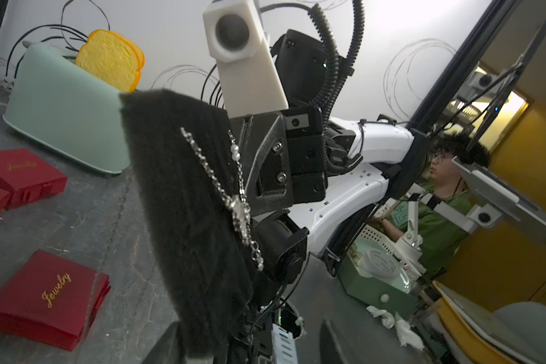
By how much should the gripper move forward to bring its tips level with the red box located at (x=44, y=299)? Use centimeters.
Approx. 12.9 centimeters.
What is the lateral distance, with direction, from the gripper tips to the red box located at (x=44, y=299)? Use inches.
Left 8.2 inches.
